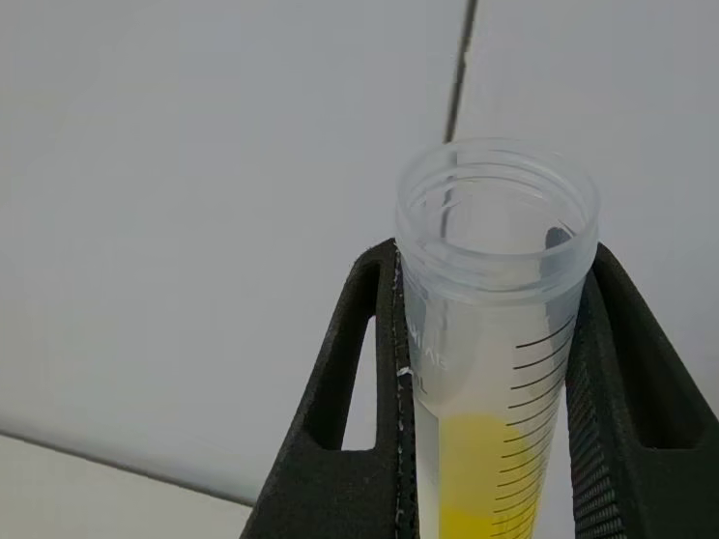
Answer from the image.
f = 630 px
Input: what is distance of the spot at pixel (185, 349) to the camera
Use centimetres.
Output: 40.2
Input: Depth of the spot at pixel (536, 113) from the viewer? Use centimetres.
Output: 26.9
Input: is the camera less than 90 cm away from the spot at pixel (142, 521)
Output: Yep.
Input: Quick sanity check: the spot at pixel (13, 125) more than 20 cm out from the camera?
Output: Yep.
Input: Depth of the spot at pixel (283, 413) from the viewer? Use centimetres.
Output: 40.8
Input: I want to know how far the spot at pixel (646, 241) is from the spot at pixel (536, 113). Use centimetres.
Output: 7.9
